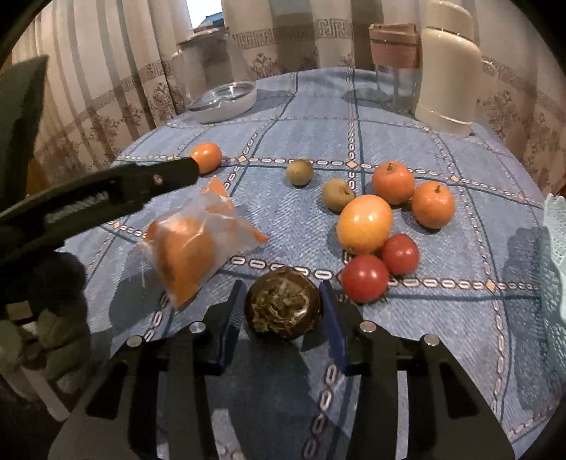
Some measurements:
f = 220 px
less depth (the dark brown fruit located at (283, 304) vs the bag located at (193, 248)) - The dark brown fruit.
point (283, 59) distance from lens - 44.6 cm.
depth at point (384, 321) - 11.6 cm.
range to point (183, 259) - 12.9 cm.
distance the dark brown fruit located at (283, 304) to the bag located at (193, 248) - 7.0 cm.
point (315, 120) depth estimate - 29.5 cm.
